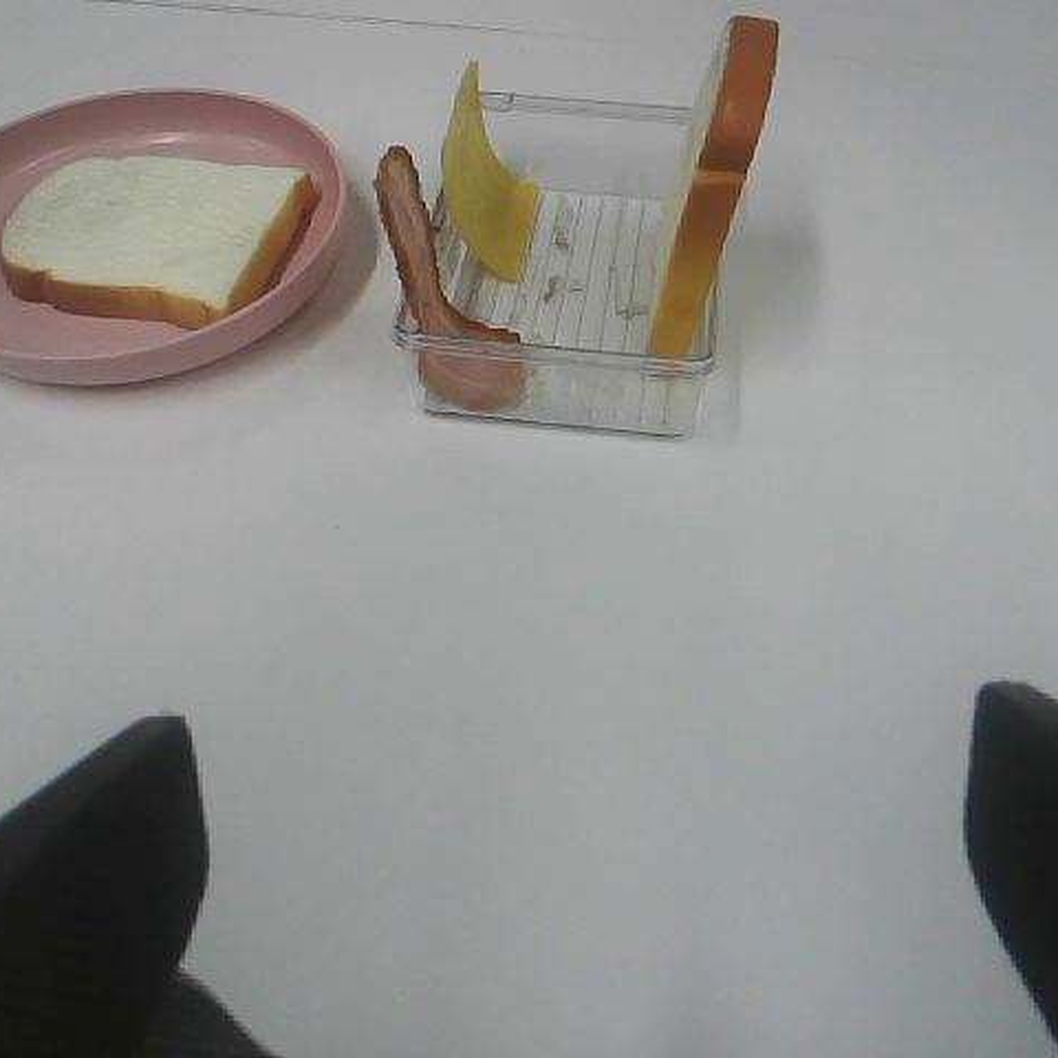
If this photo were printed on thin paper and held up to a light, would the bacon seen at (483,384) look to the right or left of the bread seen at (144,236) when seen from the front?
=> right
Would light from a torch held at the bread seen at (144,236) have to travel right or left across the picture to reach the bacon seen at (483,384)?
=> right
